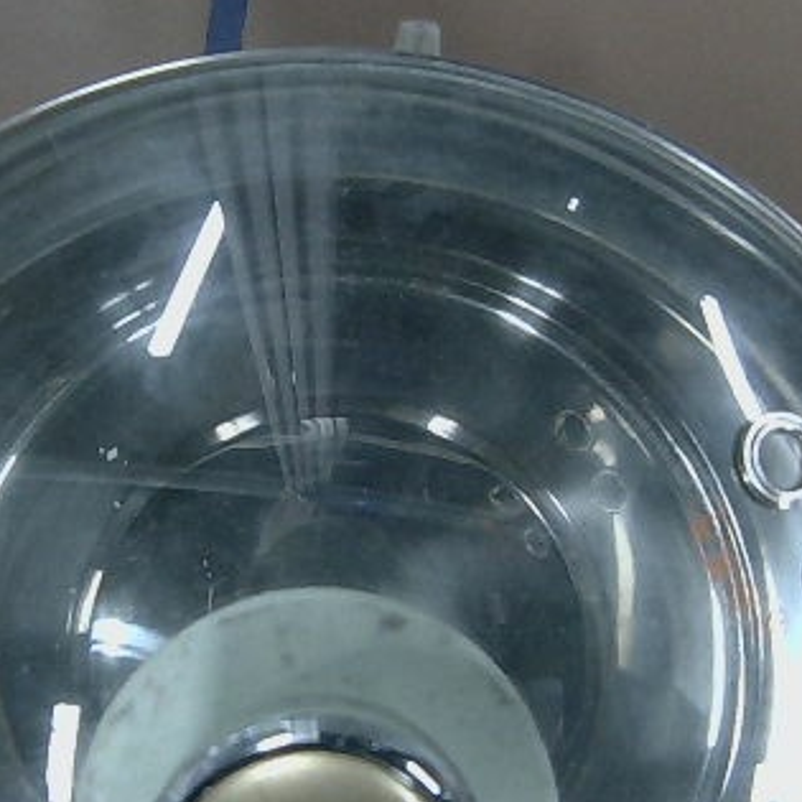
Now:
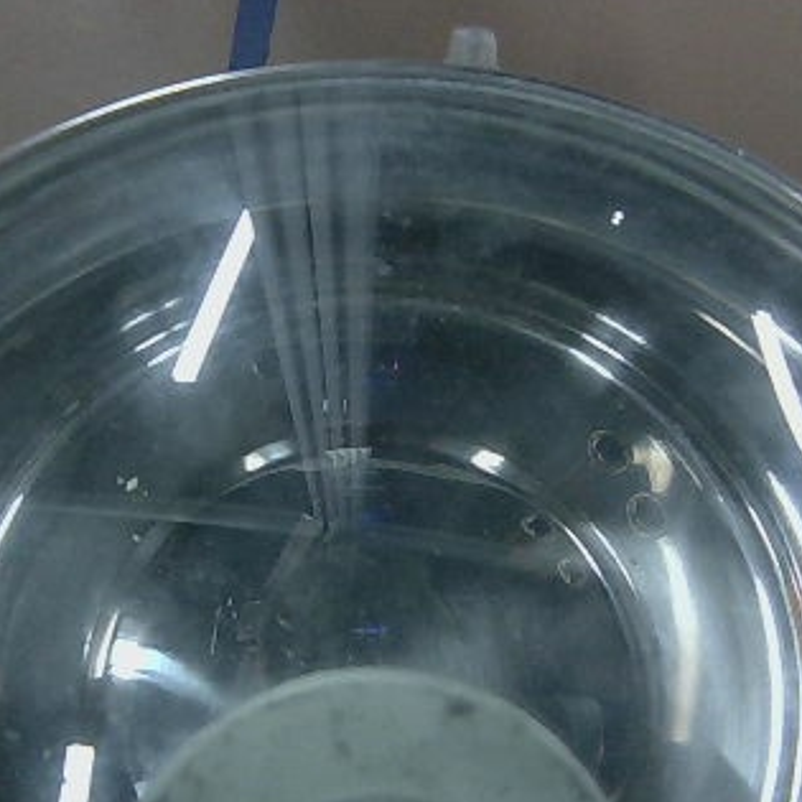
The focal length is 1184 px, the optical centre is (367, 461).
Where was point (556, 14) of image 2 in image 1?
[511, 7]
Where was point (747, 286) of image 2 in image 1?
[662, 251]
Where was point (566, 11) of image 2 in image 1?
[521, 4]
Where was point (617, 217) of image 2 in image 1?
[545, 191]
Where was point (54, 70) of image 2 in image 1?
[37, 62]
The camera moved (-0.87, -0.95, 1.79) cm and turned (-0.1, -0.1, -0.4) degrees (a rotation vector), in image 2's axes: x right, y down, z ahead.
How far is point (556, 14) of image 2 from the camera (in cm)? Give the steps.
Match in image 1: (511, 7)
Lens distortion: small
With the camera's turn undone = (511, 7) rotated by (0.1, 0.1, 0.4) degrees = (516, 6)
Disparity in x = 516 - 556 = -40 px
Pixels from centre = 516 - 367 = 149 px
Depth = (focal length * move right - pixels from centre * move ahead) / disparity = (1184 * (-0.87) - 149 * 1.79) / (-40) = (-1030.08 - 266.71) / (-40) = -1296.79 / (-40) = 32.4 cm
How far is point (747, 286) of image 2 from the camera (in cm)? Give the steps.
Match in image 1: (662, 251)
Lens distortion: small
With the camera's turn undone = (662, 251) rotated by (0.1, 0.1, 0.4) degrees = (666, 251)
Disparity in x = 666 - 747 = -81 px
Pixels from centre = 666 - 367 = 299 px
Depth = (focal length * move right - pixels from centre * move ahead) / disparity = (1184 * (-0.87) - 299 * 1.79) / (-81) = (-1030.08 - 535.21) / (-81) = -1565.29 / (-81) = 19.3 cm
